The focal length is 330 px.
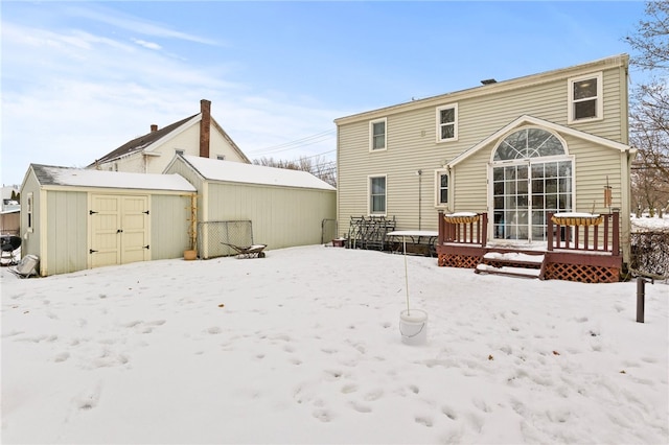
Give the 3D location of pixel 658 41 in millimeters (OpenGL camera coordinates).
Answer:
(9638, 5403, -9969)

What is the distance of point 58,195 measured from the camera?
8.28 meters

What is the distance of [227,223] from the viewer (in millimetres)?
11234

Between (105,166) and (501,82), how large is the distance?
76.3ft

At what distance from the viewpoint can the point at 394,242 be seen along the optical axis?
1223cm

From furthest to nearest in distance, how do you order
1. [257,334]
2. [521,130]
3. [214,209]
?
1. [214,209]
2. [521,130]
3. [257,334]

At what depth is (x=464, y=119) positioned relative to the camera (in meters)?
11.1

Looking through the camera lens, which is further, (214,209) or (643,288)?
(214,209)

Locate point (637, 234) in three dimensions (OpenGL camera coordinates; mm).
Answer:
(7680, -305, -8492)

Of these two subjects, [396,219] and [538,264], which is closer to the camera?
[538,264]

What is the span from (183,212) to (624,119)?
41.1 ft

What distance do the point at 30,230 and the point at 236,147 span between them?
46.9ft

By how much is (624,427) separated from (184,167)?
12.1 m

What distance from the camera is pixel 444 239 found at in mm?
9320

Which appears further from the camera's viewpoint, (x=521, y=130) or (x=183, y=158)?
(x=183, y=158)

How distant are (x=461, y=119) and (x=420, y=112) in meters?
1.51

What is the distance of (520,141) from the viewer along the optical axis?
8.95m

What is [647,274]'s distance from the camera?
5.43m

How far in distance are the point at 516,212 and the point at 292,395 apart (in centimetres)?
855

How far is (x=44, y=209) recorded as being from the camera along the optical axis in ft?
26.4

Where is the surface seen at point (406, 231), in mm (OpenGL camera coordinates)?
(2561, -318, -11969)

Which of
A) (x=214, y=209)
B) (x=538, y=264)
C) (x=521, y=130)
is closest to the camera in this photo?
(x=538, y=264)

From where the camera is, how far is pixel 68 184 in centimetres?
836
